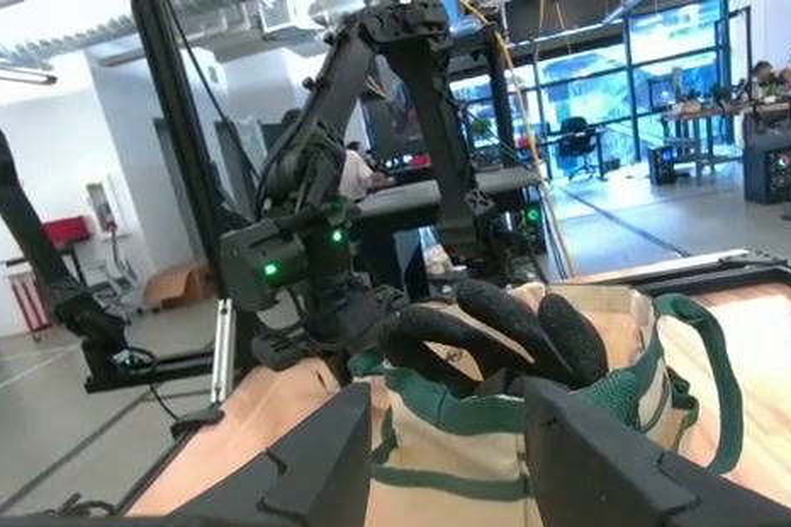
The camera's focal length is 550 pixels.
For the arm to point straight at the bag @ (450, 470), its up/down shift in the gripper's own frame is 4.1 inches down.
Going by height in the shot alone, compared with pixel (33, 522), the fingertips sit higher.
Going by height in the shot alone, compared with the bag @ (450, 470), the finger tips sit higher.
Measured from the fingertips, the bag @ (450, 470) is 6.2 inches away.
